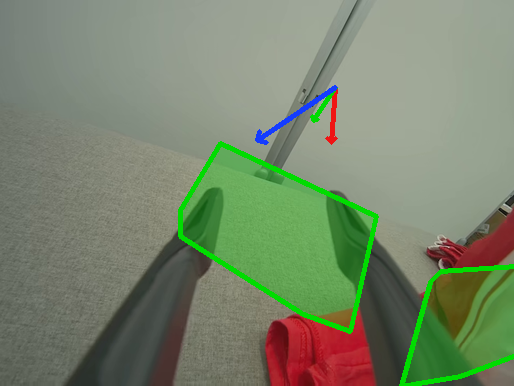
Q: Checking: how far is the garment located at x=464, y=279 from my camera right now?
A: about 21.0 cm
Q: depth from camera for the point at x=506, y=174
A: about 91.3 cm
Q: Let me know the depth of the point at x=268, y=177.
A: about 81.2 cm
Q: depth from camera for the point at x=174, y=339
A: about 6.4 cm
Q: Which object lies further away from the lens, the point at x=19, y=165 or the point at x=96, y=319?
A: the point at x=19, y=165
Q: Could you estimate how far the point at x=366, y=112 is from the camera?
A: about 73.5 cm
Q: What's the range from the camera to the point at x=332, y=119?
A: about 73.4 cm
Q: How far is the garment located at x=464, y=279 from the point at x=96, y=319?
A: about 28.2 cm
